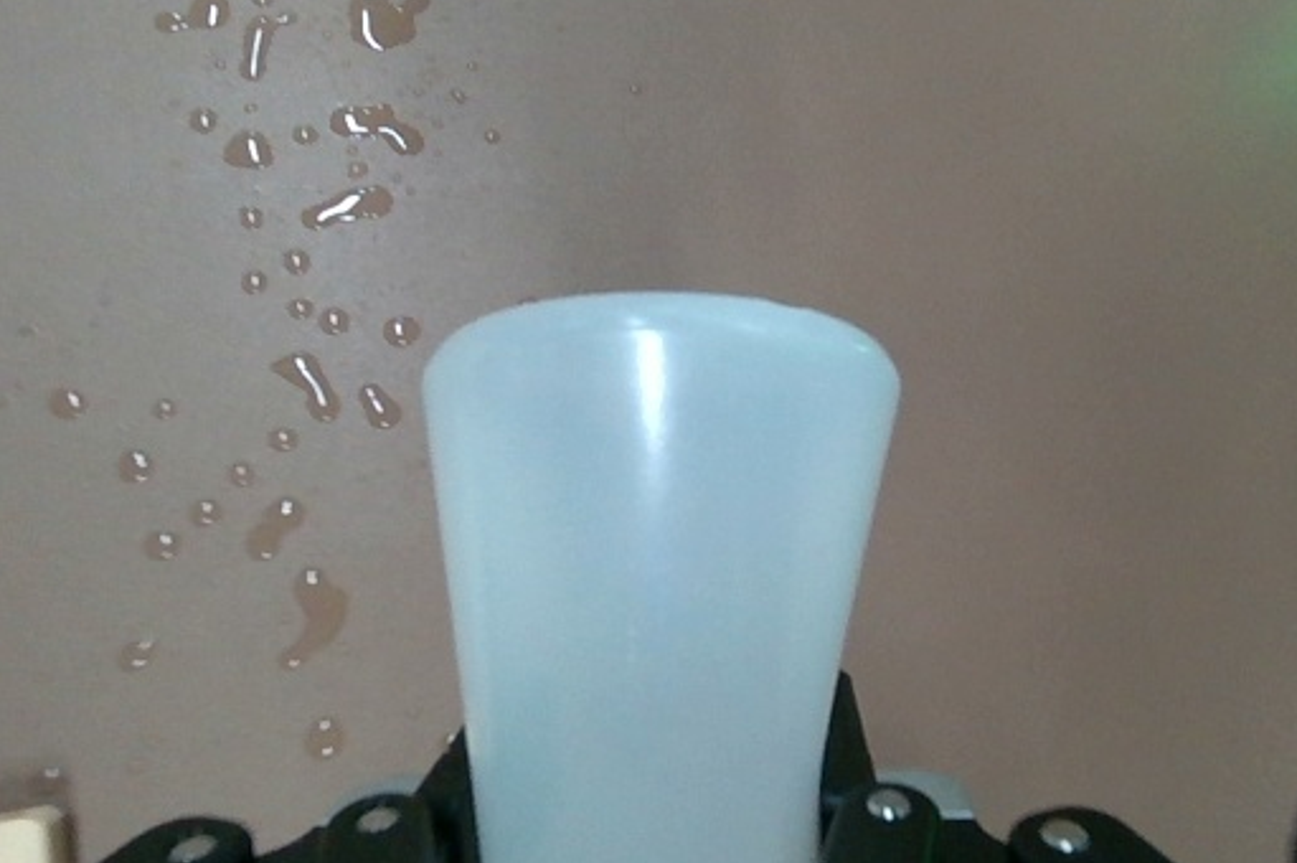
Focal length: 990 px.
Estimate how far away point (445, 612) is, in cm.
35.2
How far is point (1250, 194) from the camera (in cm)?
45.6
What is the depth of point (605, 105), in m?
0.395
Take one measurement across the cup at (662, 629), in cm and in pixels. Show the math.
True size ~ 5.0 cm
Edges: (455, 629), (843, 629)
Size in pixels = 843 - 455 = 388 px
